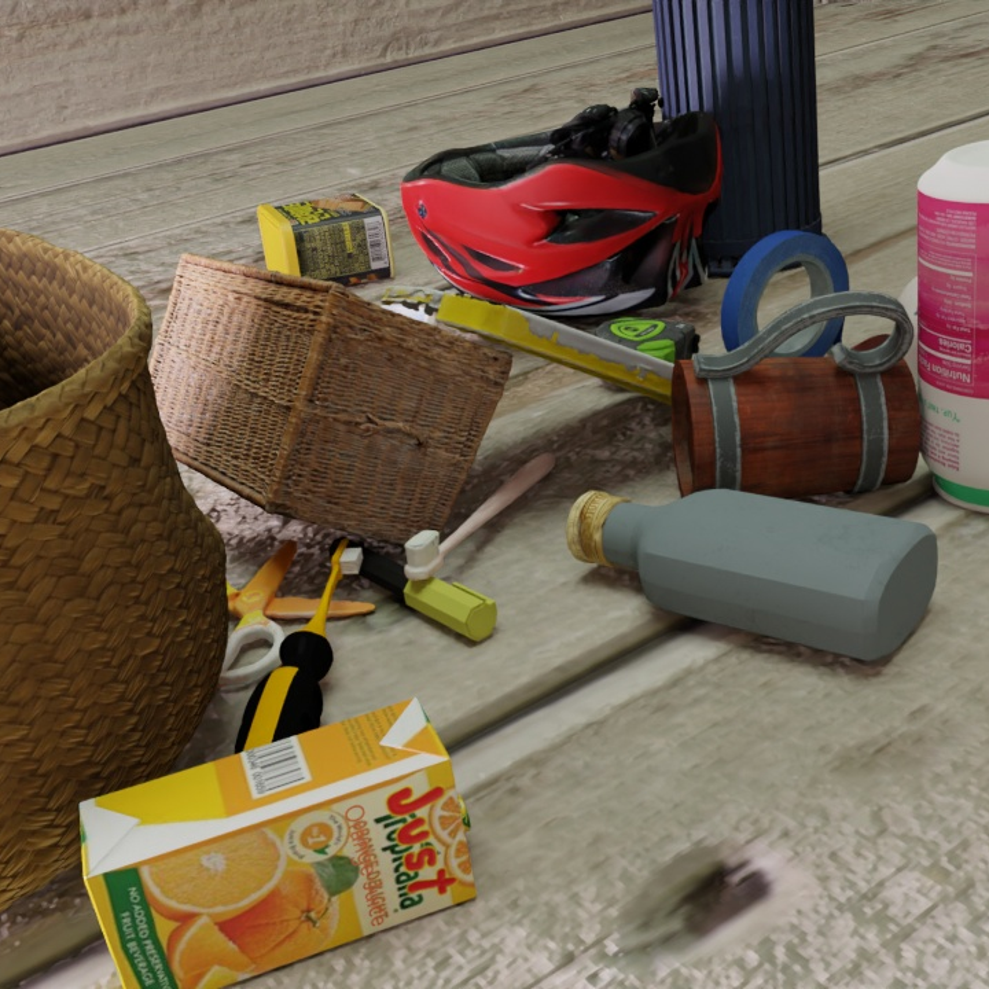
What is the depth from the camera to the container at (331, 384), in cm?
68.6
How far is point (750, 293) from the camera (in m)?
0.79
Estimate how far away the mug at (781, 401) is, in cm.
63.2
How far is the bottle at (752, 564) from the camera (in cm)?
56.3
